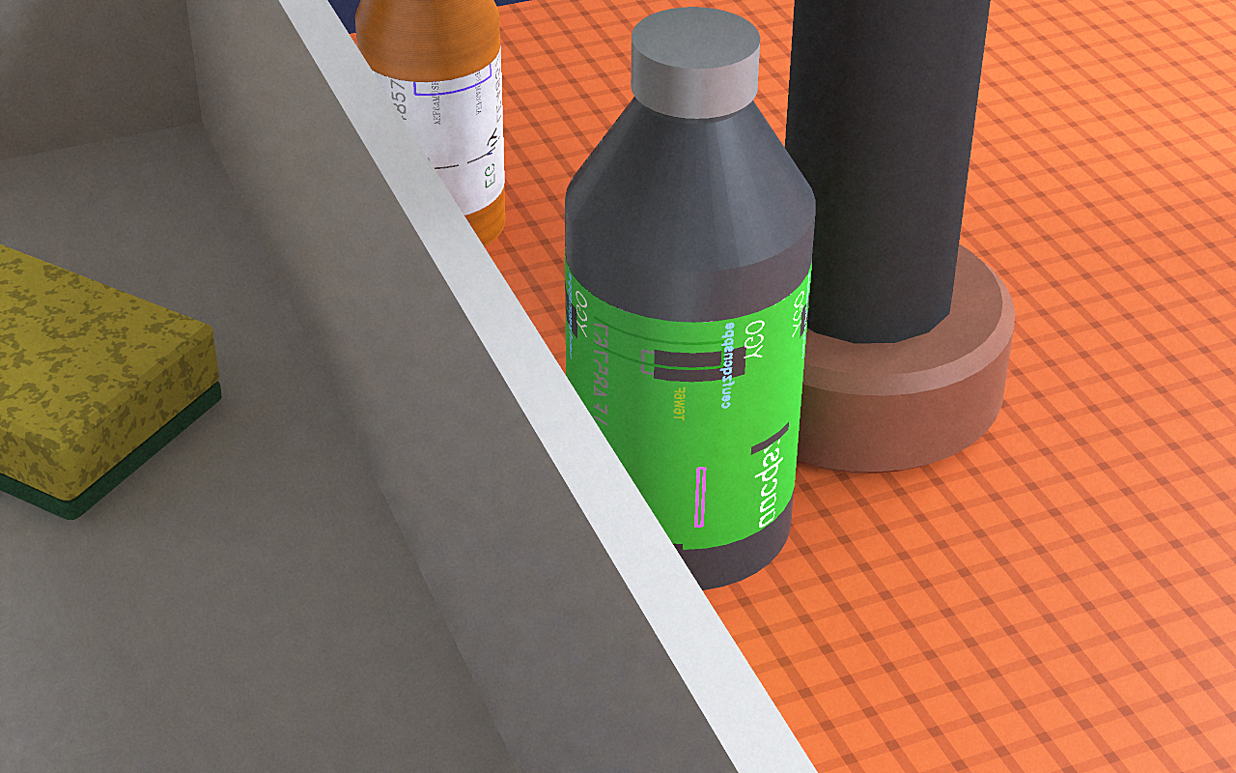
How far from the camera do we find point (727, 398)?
1.689 feet

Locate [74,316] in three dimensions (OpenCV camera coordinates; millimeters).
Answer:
(-155, -20, 597)

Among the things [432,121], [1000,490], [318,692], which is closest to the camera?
[318,692]

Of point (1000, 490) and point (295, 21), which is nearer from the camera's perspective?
point (295, 21)

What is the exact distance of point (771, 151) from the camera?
0.50 m

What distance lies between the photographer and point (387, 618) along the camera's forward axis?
53.9 cm

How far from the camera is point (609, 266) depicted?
0.50 meters

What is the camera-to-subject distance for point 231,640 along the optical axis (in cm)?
53.3

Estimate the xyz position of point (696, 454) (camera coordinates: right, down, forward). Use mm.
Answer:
(20, 17, 524)

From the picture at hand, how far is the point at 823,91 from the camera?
0.54m

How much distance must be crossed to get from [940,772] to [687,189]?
152mm

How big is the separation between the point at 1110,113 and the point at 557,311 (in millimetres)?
231

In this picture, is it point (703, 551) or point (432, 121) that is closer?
point (703, 551)

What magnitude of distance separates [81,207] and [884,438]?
11.20 inches

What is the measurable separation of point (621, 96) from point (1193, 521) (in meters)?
0.28

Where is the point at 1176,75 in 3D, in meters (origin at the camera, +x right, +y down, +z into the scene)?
(0.206, -0.115, 0.773)

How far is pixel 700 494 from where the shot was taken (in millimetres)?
532

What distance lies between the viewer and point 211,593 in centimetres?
54.6

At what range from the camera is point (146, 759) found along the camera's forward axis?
1.642ft

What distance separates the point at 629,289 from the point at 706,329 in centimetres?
2.1

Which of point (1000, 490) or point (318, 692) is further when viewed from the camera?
point (1000, 490)

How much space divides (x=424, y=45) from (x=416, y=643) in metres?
0.19

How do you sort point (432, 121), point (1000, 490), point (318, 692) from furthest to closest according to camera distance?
point (432, 121) > point (1000, 490) > point (318, 692)
